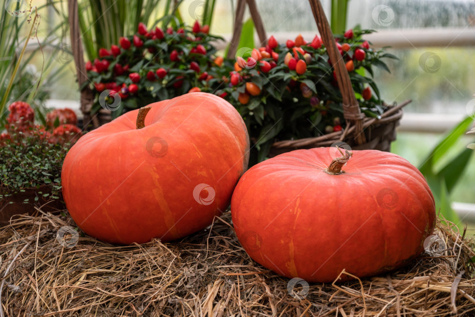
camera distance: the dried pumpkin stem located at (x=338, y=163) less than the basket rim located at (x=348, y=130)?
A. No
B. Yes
B. Yes
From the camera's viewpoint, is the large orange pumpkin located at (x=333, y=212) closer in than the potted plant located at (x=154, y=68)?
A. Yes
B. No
A. Yes
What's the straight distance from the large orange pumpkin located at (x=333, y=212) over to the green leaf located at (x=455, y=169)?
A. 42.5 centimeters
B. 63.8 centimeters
B. 63.8 centimeters
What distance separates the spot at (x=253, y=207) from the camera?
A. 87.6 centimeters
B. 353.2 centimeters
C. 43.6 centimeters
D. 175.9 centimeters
A. 87.6 centimeters
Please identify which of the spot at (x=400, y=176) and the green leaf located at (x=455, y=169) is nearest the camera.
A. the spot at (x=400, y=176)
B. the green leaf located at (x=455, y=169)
A. the spot at (x=400, y=176)
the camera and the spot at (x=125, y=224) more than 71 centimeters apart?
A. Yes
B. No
A. Yes
